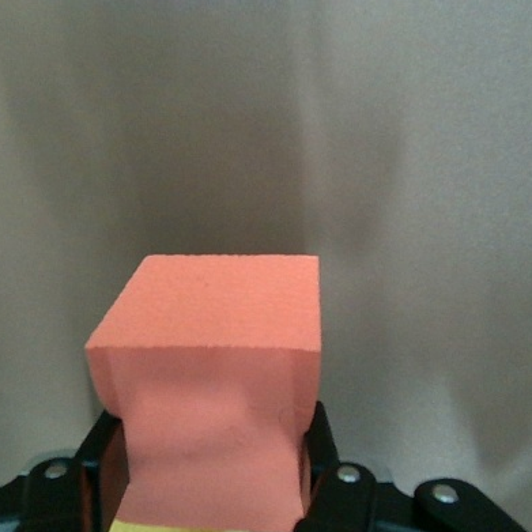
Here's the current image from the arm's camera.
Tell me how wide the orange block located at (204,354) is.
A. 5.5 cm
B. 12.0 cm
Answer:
A. 5.5 cm
